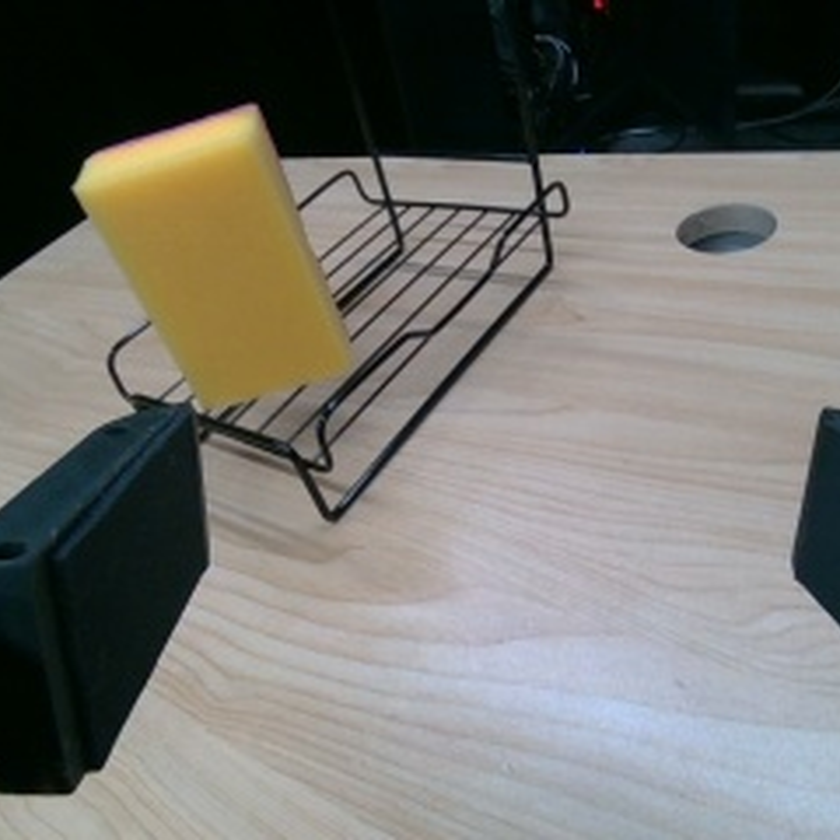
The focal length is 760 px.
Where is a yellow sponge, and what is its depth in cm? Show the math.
Pixel: (180, 190)
Edge pixels: (160, 135), (261, 392)
Apparent span = √((261 - 160)² + (392 - 135)²) = 276 px
Actual span ≈ 10.8 cm
Distance from the camera = focal length · actual span / apparent span = 760 · 10.8 / 276 = 29.7 cm
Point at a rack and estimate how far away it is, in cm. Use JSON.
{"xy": [439, 267], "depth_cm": 44.8}
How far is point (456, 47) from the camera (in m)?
1.495
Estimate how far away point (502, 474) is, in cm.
31.1
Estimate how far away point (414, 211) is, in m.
0.511
